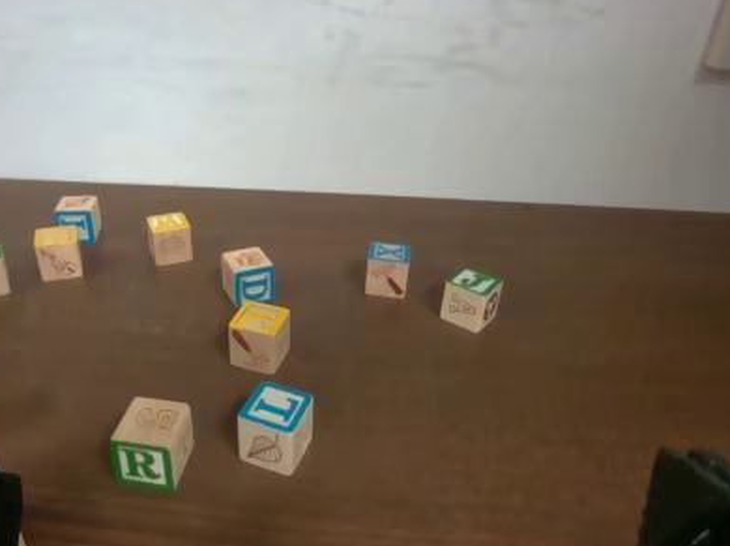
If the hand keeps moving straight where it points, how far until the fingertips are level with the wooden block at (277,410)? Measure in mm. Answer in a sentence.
The forward offset of the wooden block at (277,410) from the gripper's fingertips along the gripper's axis is 175 mm.
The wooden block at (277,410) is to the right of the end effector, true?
No
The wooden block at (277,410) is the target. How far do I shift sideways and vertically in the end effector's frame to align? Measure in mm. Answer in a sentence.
The sideways and vertical offset from the gripper's axis to the wooden block at (277,410) is 12 mm to the left and 122 mm down.
